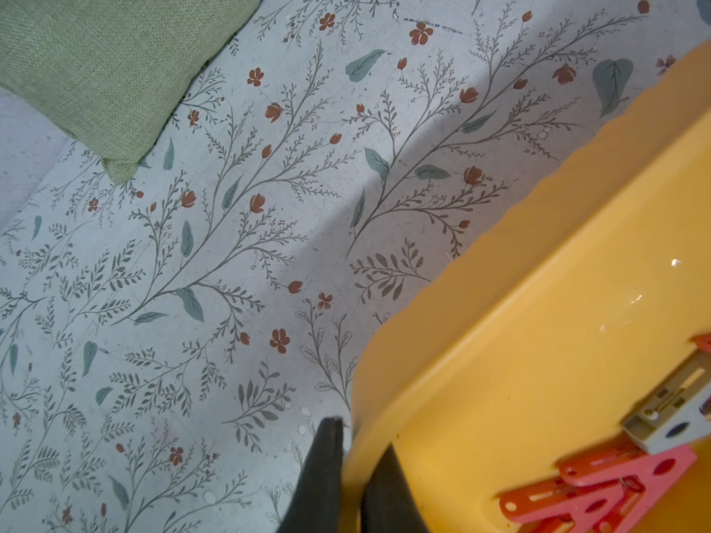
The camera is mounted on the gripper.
need distance the spot at pixel <631, 427> to the spot at pixel <261, 360>
[A] 72.4 centimeters
[B] 21.8 centimeters
[C] 39.7 centimeters
[D] 11.9 centimeters
=> B
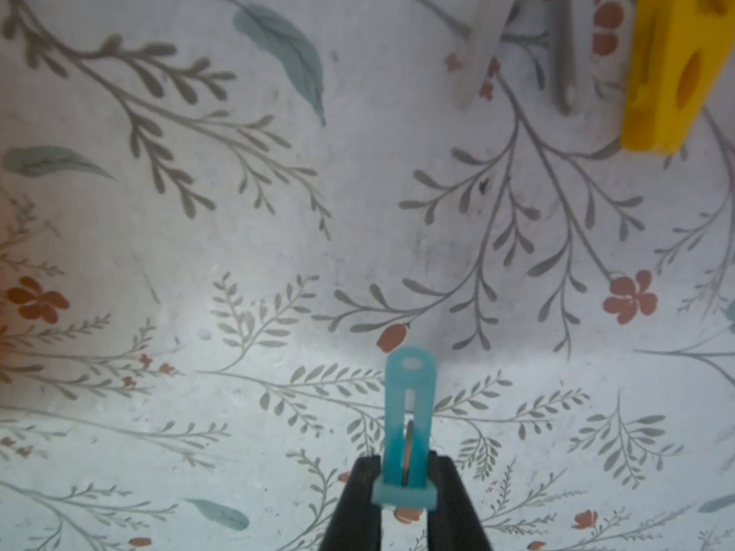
need distance the spot at pixel <383, 175> to the spot at pixel <566, 161>
[A] 1.3 centimeters
[B] 5.1 centimeters
[C] 2.6 centimeters
=> B
